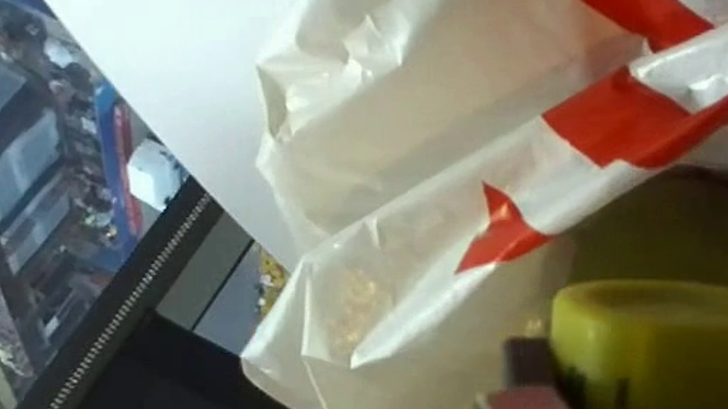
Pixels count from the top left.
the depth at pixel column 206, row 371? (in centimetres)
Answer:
109 centimetres, roughly.
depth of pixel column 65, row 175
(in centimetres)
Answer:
398 centimetres.
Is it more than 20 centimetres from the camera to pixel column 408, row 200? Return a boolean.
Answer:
True
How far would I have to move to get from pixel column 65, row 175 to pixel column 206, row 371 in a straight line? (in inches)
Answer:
Straight line: 120 inches.
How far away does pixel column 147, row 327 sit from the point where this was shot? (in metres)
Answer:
It's about 1.10 metres away.
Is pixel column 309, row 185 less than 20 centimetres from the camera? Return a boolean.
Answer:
False
